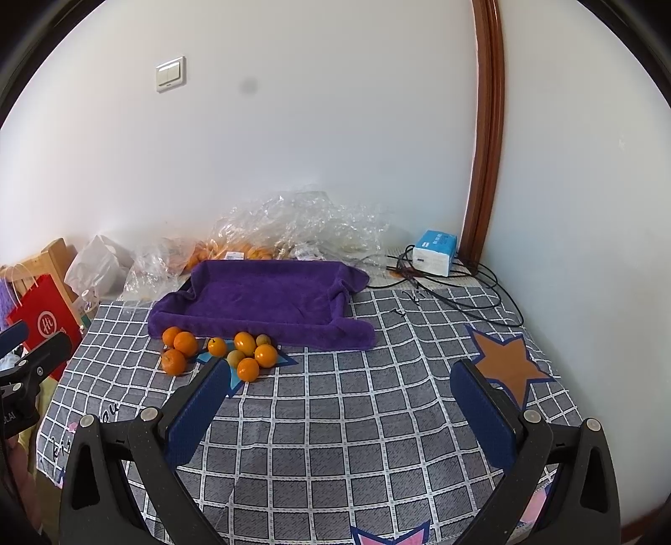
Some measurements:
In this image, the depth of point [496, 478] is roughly 0.193 m.
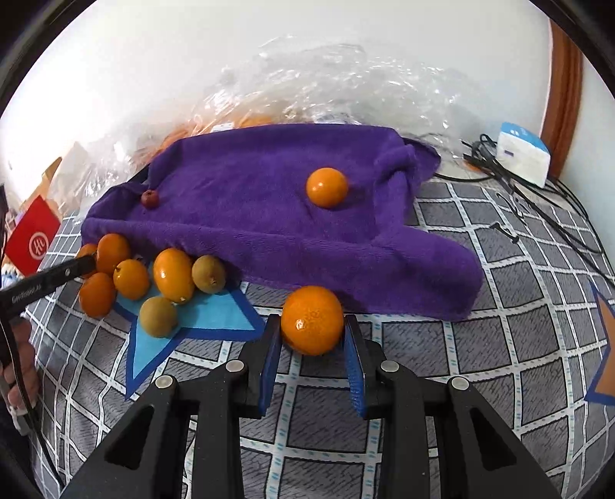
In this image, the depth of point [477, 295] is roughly 0.125 m.
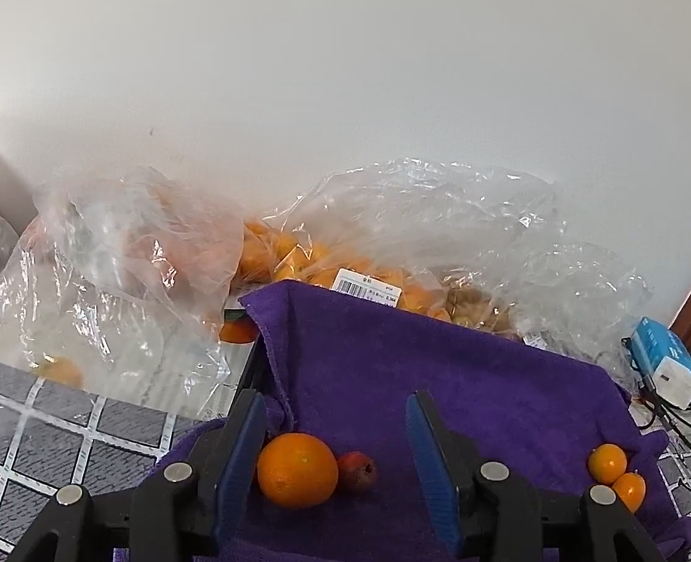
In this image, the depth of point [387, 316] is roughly 0.293 m.
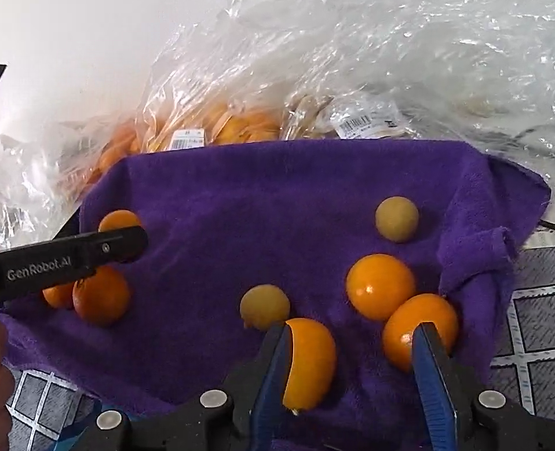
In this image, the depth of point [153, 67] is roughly 0.356 m.
